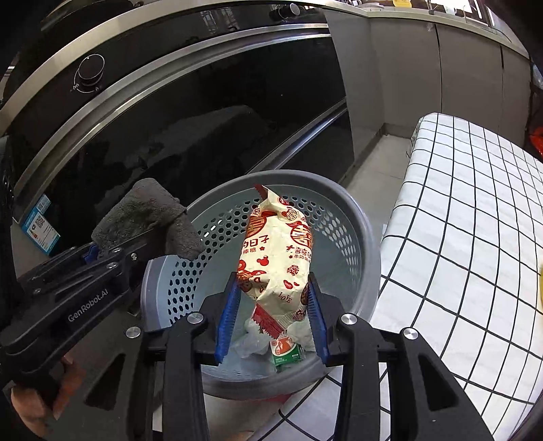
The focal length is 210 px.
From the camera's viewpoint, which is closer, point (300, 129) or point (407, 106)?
point (300, 129)

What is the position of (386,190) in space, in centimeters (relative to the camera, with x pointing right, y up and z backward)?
(48.7, 17.8, -78.9)

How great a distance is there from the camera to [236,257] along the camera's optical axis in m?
0.357

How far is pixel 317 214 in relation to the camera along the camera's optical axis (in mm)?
271

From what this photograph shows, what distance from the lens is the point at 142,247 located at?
0.123m

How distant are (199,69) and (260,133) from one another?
199 mm

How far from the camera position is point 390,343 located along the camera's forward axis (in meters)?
0.066

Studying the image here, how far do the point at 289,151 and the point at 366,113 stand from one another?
0.574 meters

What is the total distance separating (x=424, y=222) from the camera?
17.8 cm

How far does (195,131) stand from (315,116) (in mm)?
371

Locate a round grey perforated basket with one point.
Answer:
(368, 237)

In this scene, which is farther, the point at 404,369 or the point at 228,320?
the point at 228,320

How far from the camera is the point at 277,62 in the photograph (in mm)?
362

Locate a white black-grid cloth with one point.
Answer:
[475,221]

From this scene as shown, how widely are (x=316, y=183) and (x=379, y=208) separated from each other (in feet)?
2.073

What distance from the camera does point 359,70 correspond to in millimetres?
620

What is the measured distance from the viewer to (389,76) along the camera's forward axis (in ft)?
2.451

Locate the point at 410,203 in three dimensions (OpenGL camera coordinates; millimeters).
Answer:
(157, 32, -199)

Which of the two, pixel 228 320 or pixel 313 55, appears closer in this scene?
pixel 228 320

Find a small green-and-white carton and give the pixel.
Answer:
(284, 351)
